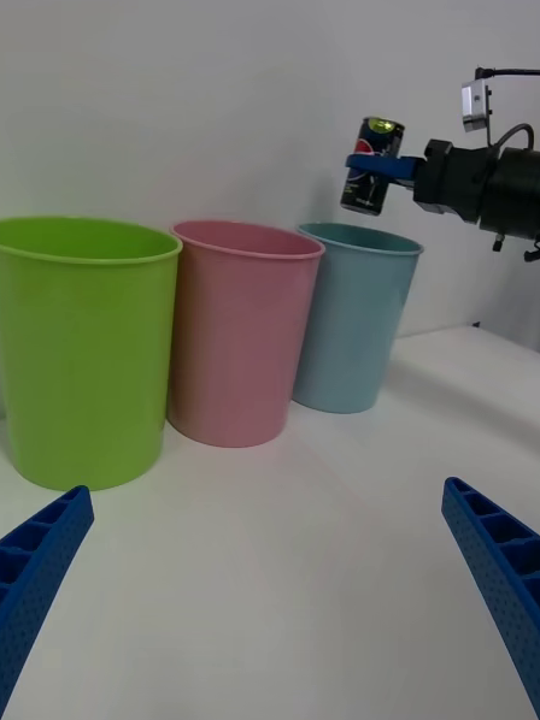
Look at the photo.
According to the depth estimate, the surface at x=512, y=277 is 1.102 m from the camera.
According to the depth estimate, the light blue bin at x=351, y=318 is 0.552 m from the camera.
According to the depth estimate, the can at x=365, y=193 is 0.520 m from the camera.
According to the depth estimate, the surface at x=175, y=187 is 0.542 m from the camera.
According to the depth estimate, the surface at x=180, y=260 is 0.452 m from the camera.
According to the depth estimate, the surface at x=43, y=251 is 0.454 m from the camera.
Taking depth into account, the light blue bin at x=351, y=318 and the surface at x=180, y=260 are 0.212 m apart.
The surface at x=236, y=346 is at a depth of 0.460 m.
